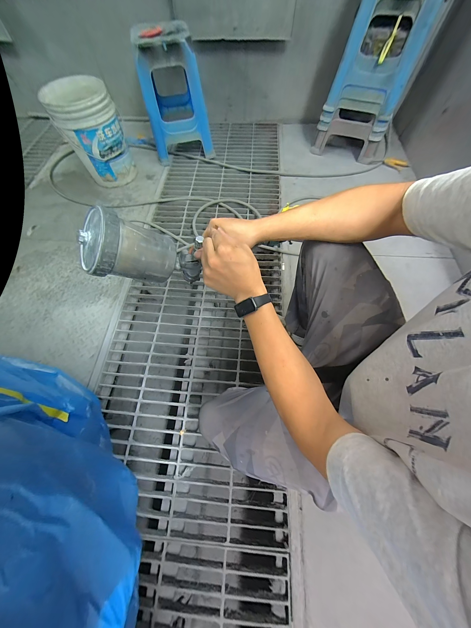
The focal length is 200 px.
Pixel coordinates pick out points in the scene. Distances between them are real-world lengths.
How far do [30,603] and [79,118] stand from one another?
4.630 ft

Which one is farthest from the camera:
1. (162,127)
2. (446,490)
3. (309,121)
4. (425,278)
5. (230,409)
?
(309,121)

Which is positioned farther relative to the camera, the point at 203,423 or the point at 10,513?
the point at 203,423

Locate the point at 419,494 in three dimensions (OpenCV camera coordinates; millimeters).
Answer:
(147, 145, 158)

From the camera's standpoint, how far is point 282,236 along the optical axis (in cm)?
36.6

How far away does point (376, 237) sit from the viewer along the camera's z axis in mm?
363

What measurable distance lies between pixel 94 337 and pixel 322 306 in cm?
87.2

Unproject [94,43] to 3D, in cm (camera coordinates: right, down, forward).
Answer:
(-78.1, -150.2, 109.9)

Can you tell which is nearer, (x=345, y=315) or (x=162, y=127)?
(x=345, y=315)

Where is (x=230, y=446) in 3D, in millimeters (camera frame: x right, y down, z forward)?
(-12, 307, 460)

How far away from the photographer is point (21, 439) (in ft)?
0.80

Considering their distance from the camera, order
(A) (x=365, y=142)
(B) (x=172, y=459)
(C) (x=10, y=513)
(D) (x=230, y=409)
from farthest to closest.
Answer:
(A) (x=365, y=142) → (B) (x=172, y=459) → (D) (x=230, y=409) → (C) (x=10, y=513)

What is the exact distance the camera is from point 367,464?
0.632 ft

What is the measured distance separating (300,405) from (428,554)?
0.15 metres

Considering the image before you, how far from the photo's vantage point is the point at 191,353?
0.80m

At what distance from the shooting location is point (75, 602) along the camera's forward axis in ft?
0.70

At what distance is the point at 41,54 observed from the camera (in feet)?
3.74

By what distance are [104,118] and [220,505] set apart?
5.308 feet

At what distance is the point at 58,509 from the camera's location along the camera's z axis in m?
0.21

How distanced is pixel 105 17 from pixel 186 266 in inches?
64.26

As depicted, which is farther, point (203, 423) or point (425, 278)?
point (425, 278)

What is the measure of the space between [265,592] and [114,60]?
243.2 cm

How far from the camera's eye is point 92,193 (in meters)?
1.14
